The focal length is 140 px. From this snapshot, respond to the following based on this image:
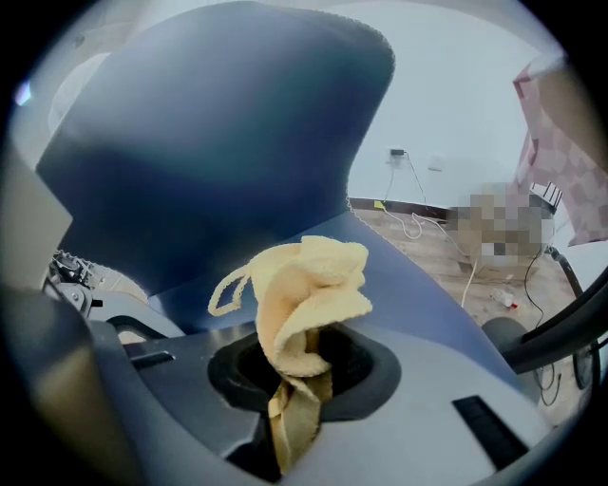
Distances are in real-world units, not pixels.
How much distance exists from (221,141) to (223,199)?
0.188ft

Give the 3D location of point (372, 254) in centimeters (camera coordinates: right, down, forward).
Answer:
(7.9, 1.5, 16.1)

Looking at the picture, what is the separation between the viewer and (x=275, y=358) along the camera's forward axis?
6.7 centimetres

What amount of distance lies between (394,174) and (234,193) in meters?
0.927

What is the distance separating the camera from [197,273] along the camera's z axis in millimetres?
172

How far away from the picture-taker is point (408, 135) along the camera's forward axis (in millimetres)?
569

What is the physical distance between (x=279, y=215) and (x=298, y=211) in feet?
0.085

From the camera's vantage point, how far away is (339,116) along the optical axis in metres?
0.119

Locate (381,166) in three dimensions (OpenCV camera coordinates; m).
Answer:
(0.449, -0.455, 0.745)

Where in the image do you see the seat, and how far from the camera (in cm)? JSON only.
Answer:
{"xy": [418, 285], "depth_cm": 12.4}

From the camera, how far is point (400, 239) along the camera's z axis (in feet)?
2.408

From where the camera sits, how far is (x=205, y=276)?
6.94 inches

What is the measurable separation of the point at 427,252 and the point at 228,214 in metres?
0.883

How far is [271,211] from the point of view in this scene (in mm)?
167

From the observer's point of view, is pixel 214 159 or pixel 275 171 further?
pixel 275 171

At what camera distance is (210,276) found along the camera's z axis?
0.176 meters

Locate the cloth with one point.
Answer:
[310, 285]

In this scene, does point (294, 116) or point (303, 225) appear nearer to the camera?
point (294, 116)

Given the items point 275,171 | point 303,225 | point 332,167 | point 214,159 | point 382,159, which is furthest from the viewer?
point 382,159
